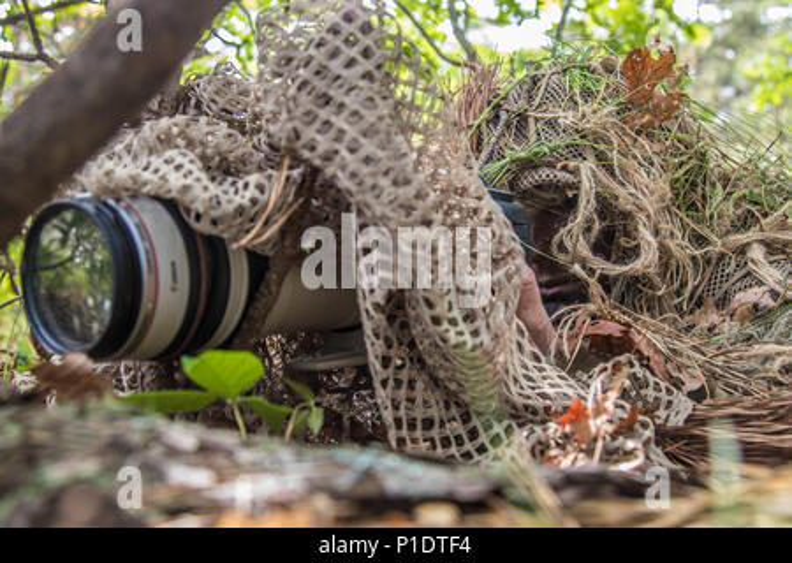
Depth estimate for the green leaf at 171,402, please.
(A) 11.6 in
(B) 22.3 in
(B) 22.3 in
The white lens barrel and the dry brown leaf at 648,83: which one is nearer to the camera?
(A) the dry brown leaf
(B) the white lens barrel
(B) the white lens barrel
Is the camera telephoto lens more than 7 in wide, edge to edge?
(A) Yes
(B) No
(B) No
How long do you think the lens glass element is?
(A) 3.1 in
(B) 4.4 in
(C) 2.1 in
(A) 3.1 in
